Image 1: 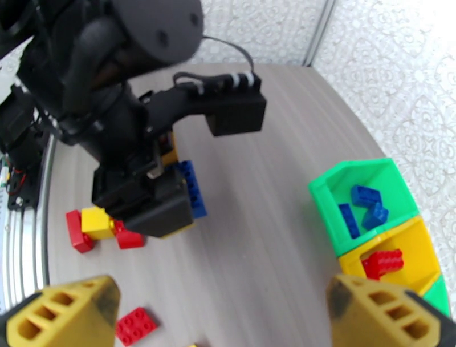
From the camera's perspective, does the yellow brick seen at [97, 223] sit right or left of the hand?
left

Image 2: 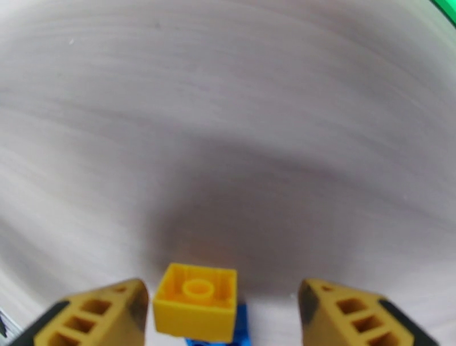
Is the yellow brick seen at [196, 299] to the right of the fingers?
no

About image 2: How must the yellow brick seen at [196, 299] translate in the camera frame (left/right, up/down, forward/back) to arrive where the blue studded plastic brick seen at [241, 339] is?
right by 1.9 centimetres, down by 2.9 centimetres and forward by 0.9 centimetres

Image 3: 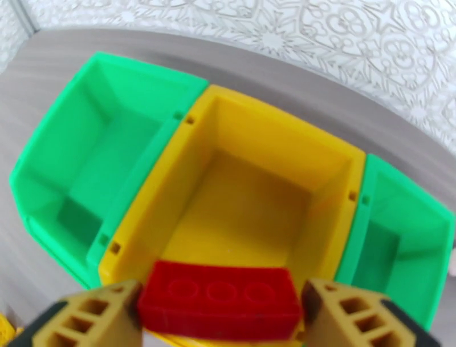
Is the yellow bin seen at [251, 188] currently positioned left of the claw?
no

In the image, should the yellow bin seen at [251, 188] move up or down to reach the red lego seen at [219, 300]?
down

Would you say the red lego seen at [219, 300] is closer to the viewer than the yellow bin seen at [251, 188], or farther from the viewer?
closer

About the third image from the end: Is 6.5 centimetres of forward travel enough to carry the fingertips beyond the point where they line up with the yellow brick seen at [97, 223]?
no

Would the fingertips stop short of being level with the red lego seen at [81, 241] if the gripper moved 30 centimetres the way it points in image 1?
no

